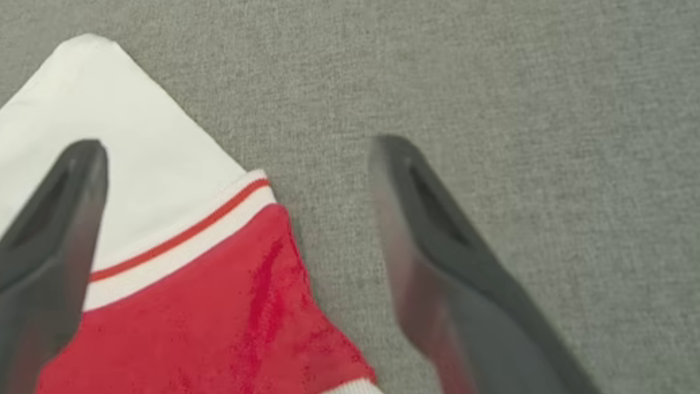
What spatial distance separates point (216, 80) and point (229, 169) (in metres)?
0.047

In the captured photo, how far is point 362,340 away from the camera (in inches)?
8.11

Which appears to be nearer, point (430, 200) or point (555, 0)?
point (430, 200)

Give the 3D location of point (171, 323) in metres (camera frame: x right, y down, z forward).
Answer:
(-0.055, 0.039, 0.206)

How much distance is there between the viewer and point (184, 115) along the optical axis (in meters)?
0.247

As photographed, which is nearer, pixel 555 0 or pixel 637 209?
pixel 637 209

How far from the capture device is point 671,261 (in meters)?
0.202

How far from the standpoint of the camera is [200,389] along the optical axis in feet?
0.651

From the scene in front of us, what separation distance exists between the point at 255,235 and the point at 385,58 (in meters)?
0.084

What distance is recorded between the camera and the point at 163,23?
27.9cm

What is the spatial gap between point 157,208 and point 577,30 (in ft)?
0.512

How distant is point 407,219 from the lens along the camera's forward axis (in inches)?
3.69

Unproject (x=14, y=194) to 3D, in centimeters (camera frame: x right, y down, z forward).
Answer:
(-12.6, 0.1, 23.6)

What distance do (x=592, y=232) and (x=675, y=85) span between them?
0.056m

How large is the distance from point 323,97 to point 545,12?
8.3cm

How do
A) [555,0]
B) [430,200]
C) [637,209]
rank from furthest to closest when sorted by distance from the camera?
[555,0], [637,209], [430,200]

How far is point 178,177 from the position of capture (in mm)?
231

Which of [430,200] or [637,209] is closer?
[430,200]

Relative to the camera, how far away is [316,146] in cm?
23.5

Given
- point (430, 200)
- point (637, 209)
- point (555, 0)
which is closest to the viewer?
point (430, 200)

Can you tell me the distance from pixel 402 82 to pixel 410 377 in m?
0.098

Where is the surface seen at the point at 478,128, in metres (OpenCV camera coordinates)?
(0.041, -0.023, 0.228)

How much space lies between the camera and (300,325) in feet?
0.653
